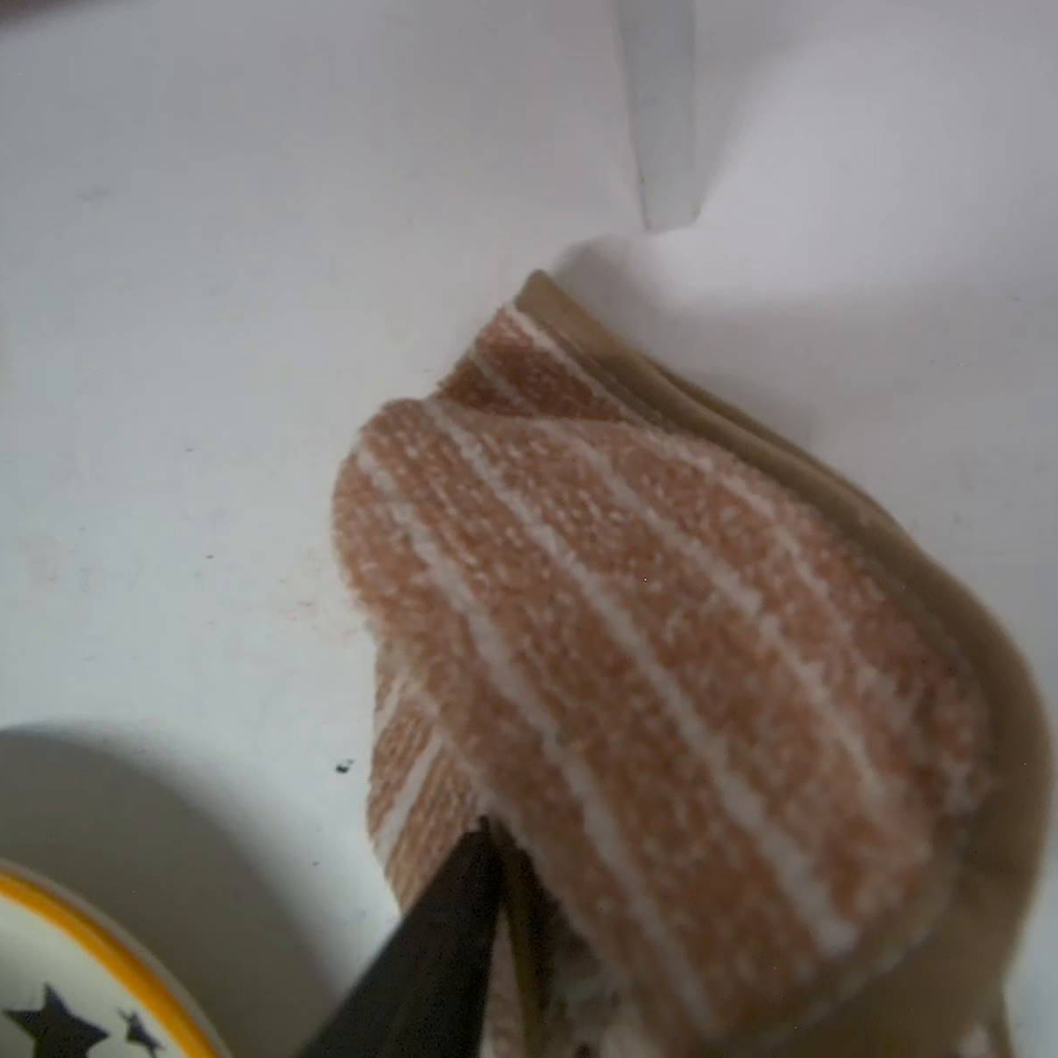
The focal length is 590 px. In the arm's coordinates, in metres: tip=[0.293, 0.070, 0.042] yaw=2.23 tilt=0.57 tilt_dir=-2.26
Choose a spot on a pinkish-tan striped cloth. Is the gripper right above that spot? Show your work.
Pinkish-tan striped cloth: pixel (772, 817)
Spot straight below the gripper: (640, 790)
Offset right in the picture ≈ 0.022 m
Offset up in the picture ≈ 0.014 m, ignoring height (the point only appears below the landing spot because of the viewpoint)
Picture right, in the arm's axes = (cos(yaw), sin(yaw)) = (cos(2.23), sin(2.23)) = (-0.612, 0.790)
Picture up, in the arm's axes = (-sin(yaw), cos(yaw)) = (-0.790, -0.612)
Move = offset right × picture right + offset up × picture up = 0.022 × (-0.612, 0.790) + 0.014 × (-0.790, -0.612) = (-0.025, 0.009) m
Goal = tip + move = (0.293, 0.070) + (-0.025, 0.009) = (0.268, 0.079) m
Distance to move = √((-0.025)² + 0.009²) = 0.027 m
Lined up (within 0.02 m)? 0.027 ≥ 0.02, so no
